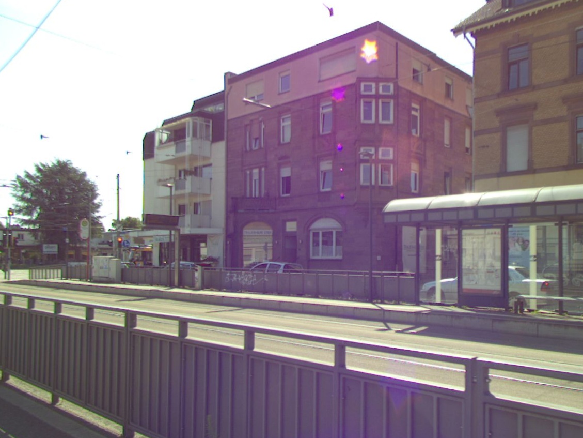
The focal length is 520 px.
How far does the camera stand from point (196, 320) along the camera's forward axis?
1373cm

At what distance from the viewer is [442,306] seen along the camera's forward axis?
14497 mm

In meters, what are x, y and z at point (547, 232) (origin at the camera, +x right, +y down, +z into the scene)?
(11.47, 0.58, 22.13)

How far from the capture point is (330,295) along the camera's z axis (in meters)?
17.5

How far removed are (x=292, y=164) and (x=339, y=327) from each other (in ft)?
71.9

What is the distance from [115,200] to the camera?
4422cm

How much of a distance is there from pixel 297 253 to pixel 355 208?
7137 millimetres

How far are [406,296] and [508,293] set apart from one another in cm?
326

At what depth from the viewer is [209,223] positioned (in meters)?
39.8

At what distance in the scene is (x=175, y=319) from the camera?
1426 cm

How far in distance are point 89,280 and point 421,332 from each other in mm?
23860

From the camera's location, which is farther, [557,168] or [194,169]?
[194,169]

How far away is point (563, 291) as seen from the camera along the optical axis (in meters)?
11.9

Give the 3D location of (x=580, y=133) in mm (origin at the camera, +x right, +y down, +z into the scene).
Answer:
(12398, -3597, 21276)

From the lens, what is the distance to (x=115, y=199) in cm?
4420

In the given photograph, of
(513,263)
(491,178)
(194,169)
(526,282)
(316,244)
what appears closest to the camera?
(513,263)

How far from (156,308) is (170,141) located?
2819 centimetres

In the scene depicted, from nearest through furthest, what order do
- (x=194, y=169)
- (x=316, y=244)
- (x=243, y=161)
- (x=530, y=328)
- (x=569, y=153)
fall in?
(x=530, y=328)
(x=569, y=153)
(x=316, y=244)
(x=243, y=161)
(x=194, y=169)

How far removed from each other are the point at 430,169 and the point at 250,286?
1664cm

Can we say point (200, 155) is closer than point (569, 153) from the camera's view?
No

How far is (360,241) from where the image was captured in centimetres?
2896

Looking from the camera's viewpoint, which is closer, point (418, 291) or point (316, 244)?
point (418, 291)

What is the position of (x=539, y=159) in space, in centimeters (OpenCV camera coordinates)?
(1094, -258, 2196)
